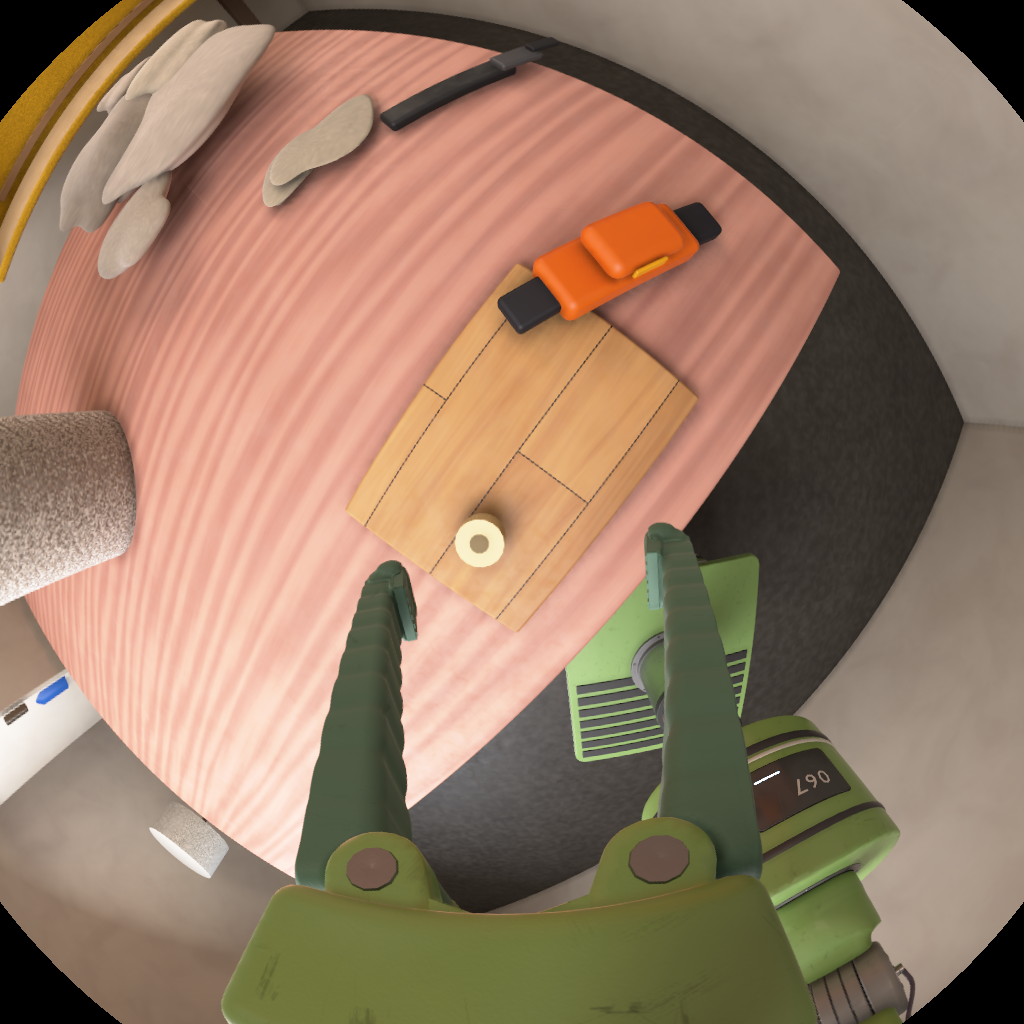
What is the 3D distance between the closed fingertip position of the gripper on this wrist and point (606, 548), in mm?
397

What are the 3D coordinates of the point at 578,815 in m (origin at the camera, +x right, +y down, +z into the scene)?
(0.369, 1.684, 1.673)

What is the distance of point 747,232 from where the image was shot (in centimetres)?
47.8

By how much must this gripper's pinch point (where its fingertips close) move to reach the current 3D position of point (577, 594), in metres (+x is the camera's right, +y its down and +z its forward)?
(0.098, 0.097, 0.388)

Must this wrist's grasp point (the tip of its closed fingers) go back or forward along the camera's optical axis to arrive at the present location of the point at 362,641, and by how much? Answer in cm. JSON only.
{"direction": "back", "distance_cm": 9.2}

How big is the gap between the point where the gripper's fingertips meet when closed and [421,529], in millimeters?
389

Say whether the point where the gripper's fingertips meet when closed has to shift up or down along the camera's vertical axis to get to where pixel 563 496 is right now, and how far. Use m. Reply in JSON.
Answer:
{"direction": "up", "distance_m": 0.060}

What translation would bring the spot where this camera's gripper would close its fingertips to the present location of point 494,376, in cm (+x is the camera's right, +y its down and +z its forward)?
(-3.5, -23.4, 30.9)

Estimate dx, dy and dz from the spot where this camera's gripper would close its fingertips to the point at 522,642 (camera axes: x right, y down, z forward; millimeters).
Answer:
(9, 186, 410)

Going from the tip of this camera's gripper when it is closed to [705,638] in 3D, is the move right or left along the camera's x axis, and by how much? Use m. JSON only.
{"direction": "right", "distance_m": 0.049}

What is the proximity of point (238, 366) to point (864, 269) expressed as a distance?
96.03 inches

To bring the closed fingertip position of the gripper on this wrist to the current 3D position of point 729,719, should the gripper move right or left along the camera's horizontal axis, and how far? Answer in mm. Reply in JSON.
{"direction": "right", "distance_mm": 39}

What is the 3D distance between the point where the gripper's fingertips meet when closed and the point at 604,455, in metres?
0.369

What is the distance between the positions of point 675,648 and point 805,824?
43.2 centimetres

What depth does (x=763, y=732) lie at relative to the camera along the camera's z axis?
15.75 inches

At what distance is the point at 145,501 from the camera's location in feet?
2.058

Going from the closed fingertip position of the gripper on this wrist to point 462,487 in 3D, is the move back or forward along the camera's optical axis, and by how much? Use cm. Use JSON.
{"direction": "forward", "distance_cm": 34.3}

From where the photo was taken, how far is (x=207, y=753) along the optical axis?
78.9 centimetres

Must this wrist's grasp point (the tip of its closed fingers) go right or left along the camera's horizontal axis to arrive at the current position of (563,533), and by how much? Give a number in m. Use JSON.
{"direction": "right", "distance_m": 0.068}

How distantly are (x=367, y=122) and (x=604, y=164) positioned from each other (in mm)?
461
